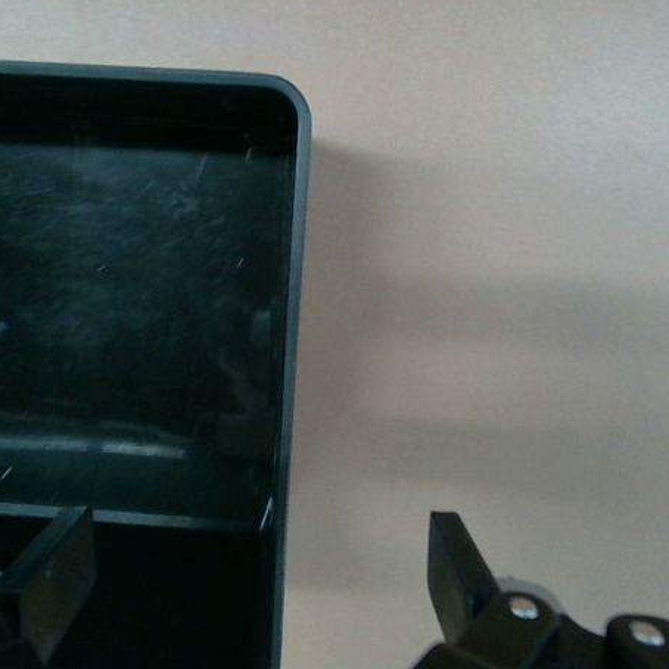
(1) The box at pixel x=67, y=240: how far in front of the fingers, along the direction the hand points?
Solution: roughly 12.7 centimetres
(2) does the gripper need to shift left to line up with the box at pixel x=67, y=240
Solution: yes
